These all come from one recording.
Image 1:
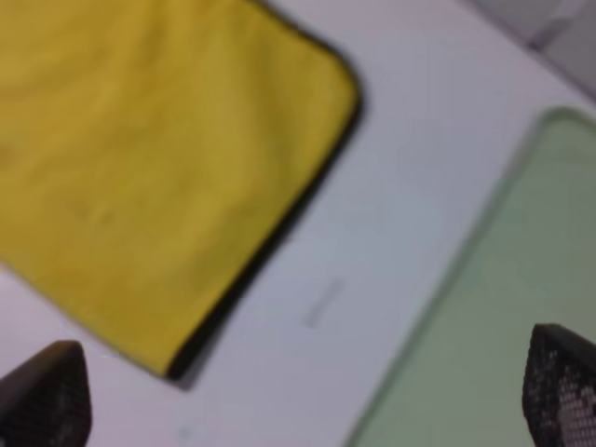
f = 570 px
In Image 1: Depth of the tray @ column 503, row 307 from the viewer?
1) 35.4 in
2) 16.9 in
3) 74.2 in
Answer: 2
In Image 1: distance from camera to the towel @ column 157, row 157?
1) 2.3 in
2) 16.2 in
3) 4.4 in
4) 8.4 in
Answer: 2
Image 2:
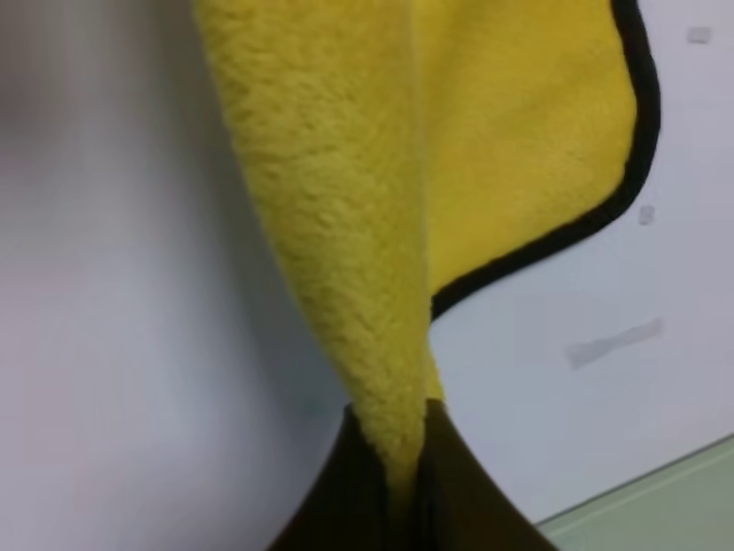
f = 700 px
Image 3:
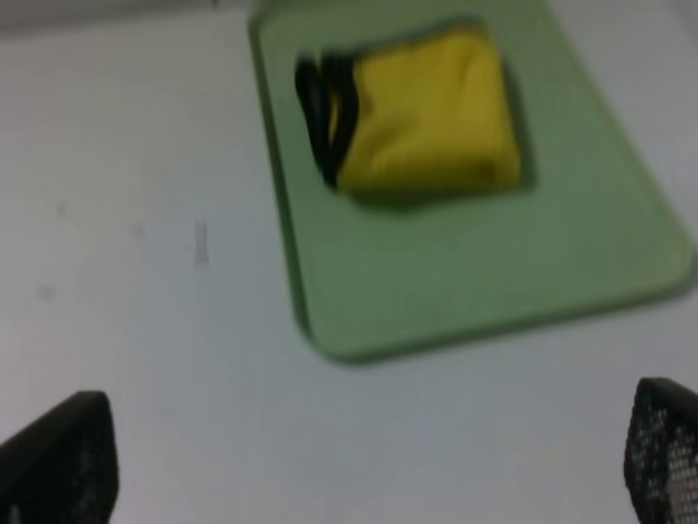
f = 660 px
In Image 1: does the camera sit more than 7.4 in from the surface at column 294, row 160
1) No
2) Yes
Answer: 2
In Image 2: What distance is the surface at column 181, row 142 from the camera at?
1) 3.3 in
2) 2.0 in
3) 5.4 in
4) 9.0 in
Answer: 4
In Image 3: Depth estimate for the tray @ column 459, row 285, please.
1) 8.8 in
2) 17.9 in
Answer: 2
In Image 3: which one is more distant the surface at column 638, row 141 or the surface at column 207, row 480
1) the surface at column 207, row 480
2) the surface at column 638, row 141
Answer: 2
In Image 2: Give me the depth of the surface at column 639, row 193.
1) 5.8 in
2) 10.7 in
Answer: 2
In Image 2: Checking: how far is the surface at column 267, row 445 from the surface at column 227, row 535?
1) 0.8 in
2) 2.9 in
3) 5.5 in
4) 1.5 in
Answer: 4
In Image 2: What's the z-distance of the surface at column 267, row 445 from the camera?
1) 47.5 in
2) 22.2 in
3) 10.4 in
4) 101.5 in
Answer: 3
